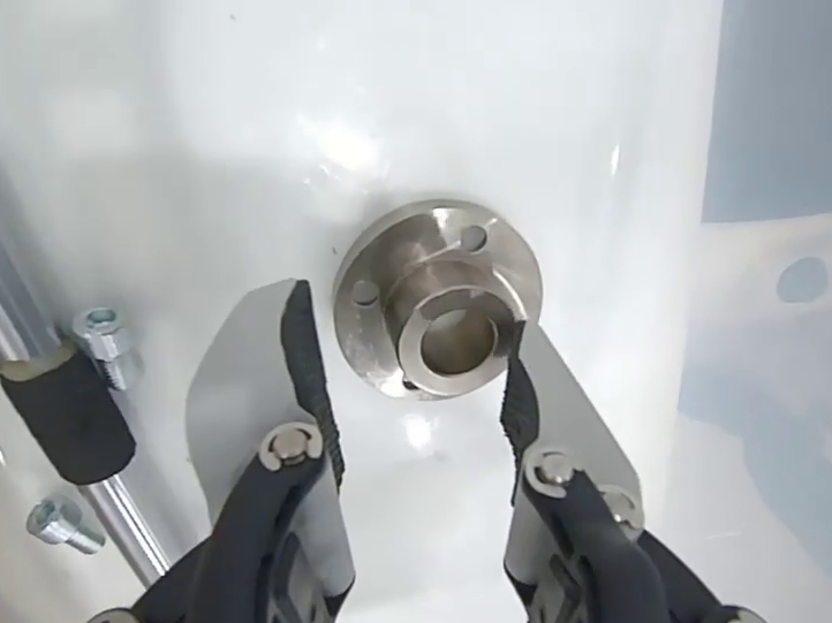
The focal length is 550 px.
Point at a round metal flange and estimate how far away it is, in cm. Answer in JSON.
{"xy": [433, 287], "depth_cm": 12.9}
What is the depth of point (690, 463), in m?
0.208
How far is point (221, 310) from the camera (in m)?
0.142
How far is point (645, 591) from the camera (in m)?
0.072
